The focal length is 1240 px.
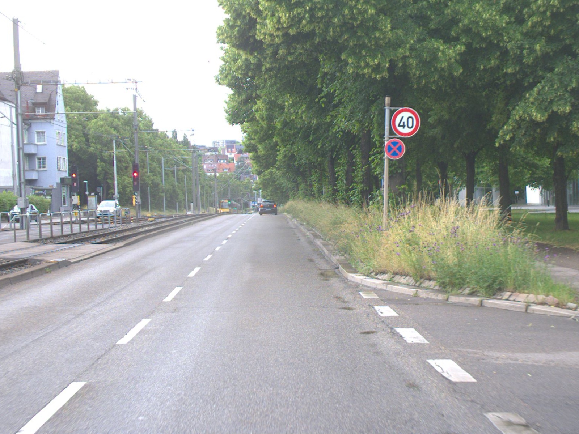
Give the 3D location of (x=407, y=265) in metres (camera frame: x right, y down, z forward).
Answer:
(2.06, 0.84, 21.65)

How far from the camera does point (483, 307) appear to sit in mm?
17992

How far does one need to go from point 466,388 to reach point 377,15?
59.6 feet

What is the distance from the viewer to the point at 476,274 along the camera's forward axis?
62.4 feet

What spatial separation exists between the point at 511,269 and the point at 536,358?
6.02 metres

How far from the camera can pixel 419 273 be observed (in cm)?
2102

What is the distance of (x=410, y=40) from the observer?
28474mm

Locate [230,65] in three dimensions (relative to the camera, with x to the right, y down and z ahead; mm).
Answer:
(-1910, -4853, 39890)

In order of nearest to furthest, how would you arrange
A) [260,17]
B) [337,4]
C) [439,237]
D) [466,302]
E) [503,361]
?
[503,361] → [466,302] → [439,237] → [337,4] → [260,17]

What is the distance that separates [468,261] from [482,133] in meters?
32.3

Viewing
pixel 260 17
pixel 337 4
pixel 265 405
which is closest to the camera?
pixel 265 405

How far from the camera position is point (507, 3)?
3023cm

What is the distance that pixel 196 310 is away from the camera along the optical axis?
17.7 m

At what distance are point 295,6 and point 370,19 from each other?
5.50 ft

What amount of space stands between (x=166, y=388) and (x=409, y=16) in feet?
66.8

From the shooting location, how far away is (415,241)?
859 inches

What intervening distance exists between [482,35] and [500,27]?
0.46 m

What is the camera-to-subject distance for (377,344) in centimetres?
1373

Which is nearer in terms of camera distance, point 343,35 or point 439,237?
point 439,237

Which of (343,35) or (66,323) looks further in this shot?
(343,35)

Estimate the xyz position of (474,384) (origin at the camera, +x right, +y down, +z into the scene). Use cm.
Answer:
(156, 139, 1041)

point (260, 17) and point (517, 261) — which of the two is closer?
point (517, 261)

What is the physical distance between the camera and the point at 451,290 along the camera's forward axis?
19.4m
